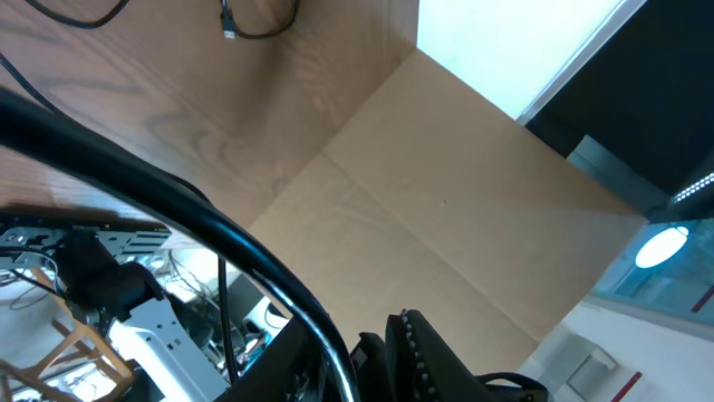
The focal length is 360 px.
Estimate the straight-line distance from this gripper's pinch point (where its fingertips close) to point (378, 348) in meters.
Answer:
0.13

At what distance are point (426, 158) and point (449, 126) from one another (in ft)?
0.35

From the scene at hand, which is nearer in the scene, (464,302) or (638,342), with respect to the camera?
(464,302)

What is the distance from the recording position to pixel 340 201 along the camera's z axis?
1.02 metres

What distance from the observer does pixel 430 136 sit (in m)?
1.01

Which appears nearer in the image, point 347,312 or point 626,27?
point 626,27

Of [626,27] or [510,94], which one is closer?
[626,27]

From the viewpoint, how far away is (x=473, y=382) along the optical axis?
2.42 inches

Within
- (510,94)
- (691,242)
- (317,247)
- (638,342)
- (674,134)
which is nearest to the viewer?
(674,134)

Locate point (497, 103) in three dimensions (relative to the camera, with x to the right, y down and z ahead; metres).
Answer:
(0.373, -0.267, 0.983)

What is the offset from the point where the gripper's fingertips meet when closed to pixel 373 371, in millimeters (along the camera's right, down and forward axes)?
(9, 66, 118)

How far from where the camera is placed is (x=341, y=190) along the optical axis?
3.370ft

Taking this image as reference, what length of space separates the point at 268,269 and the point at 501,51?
34.69 inches

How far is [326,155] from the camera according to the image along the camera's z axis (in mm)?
1049

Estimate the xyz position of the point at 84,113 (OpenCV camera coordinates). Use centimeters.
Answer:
(-30.9, -9.9, 40.3)

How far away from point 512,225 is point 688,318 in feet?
4.10

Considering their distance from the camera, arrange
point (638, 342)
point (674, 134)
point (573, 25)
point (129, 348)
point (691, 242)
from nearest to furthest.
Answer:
point (129, 348) < point (573, 25) < point (674, 134) < point (638, 342) < point (691, 242)

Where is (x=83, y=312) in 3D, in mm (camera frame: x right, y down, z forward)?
(-333, 133, 431)

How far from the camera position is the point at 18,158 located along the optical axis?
0.38 meters

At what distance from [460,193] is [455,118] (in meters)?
0.21

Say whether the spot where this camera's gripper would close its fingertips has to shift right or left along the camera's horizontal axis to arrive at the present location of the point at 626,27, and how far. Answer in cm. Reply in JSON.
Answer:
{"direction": "right", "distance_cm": 46.3}

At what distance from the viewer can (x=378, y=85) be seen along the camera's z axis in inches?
40.86

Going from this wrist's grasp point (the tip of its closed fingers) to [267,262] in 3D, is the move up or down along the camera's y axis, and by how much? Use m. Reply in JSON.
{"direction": "up", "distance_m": 0.024}

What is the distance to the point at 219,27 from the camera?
463 mm

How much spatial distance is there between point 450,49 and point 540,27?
0.971 ft

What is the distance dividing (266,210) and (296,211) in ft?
0.29

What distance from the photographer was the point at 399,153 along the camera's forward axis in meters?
1.02
